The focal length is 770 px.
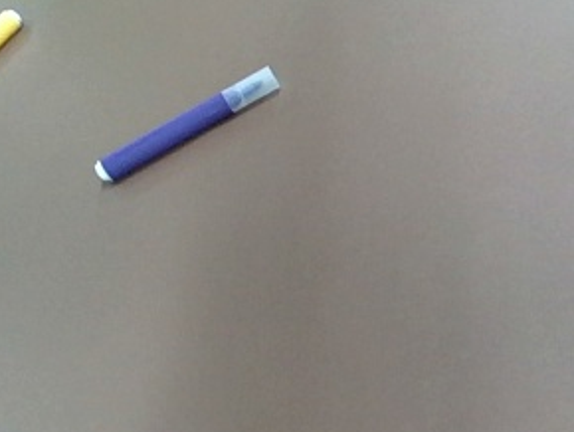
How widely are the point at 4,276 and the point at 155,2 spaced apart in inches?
9.69

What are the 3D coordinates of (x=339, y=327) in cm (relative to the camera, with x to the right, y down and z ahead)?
(2.7, 5.7, 39.2)

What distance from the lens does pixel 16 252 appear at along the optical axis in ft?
1.740

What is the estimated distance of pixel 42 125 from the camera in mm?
602

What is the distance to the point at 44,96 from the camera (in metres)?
0.623

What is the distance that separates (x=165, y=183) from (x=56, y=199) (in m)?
0.083

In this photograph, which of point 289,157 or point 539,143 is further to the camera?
point 289,157

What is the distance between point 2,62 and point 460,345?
0.475 m

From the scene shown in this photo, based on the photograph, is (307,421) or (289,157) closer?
(307,421)

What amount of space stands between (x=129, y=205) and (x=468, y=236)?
227mm

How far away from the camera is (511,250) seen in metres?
0.376

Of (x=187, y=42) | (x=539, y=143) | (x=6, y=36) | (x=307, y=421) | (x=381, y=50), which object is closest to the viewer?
(x=307, y=421)

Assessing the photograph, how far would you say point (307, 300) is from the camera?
1.347ft

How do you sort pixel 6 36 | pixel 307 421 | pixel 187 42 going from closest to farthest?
pixel 307 421 < pixel 187 42 < pixel 6 36

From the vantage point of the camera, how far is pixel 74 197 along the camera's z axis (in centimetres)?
53.9

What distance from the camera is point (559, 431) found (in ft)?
1.030

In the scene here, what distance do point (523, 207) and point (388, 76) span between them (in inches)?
5.51

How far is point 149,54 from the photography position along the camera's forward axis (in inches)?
23.64

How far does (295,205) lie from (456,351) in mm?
141

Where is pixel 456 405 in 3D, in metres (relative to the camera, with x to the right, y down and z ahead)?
(0.078, 0.087, 0.341)

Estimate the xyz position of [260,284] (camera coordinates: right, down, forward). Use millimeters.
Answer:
(-13, 38, 431)

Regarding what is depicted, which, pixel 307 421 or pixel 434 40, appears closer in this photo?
pixel 307 421

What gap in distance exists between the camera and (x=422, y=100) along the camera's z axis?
1.511 feet
